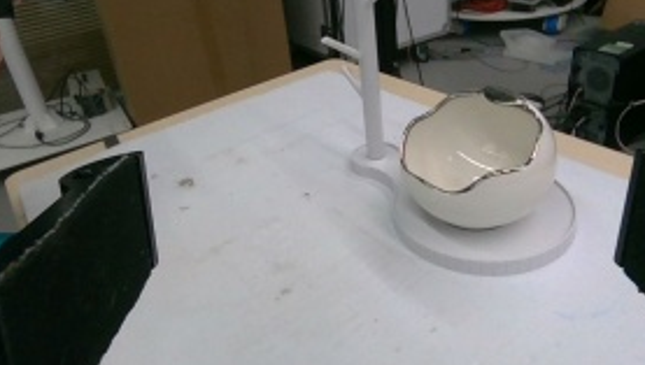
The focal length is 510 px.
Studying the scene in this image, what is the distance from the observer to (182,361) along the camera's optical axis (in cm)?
38.5

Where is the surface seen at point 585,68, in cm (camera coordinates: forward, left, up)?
(163.6, -87.2, 37.8)

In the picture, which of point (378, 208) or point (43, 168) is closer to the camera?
point (378, 208)

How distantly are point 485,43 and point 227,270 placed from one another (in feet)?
8.836

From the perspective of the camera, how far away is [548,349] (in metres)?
0.351

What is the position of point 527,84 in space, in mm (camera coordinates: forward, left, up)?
(2276, -939, 449)

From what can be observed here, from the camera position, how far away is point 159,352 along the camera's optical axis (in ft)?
1.296

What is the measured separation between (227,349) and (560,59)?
2545 mm

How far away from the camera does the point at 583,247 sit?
0.429 m

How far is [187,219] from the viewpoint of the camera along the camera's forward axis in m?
0.542

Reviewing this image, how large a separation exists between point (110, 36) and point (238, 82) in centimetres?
56.0

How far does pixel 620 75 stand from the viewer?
1556 millimetres

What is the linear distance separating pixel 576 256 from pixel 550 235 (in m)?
0.026

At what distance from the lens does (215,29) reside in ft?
6.851

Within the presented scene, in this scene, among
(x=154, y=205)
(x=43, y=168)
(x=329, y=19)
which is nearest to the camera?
(x=154, y=205)

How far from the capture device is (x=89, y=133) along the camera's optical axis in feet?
7.027

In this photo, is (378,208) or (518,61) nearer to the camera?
(378,208)

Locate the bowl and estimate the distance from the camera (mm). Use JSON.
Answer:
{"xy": [478, 161], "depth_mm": 467}
